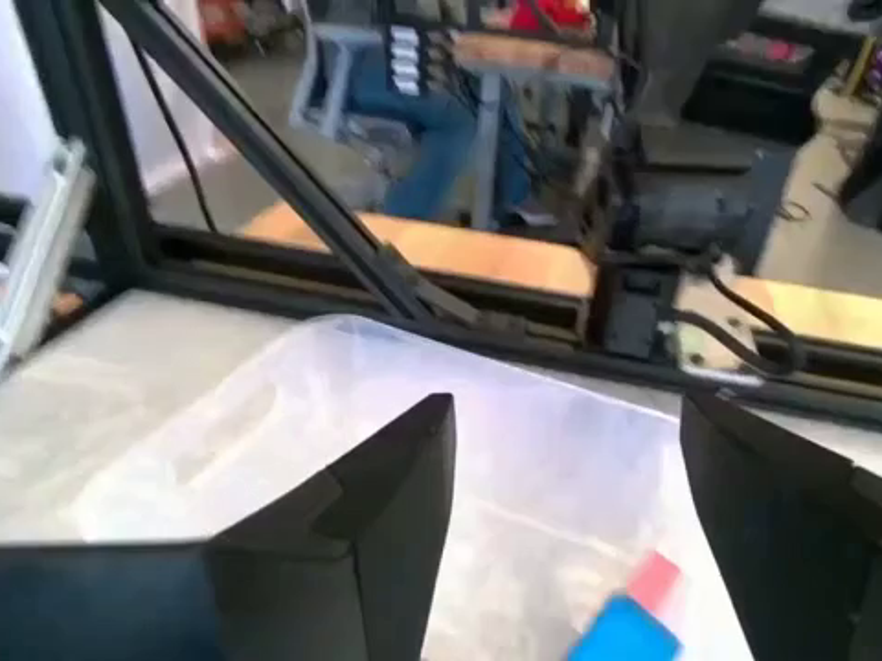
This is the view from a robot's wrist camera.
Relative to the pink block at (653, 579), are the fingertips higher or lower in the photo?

higher

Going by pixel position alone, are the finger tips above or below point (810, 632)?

above

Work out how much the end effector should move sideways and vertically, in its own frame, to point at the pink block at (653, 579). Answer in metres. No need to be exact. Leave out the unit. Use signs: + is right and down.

(+0.05, +0.13)

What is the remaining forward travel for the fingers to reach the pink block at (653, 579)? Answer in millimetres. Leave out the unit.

101

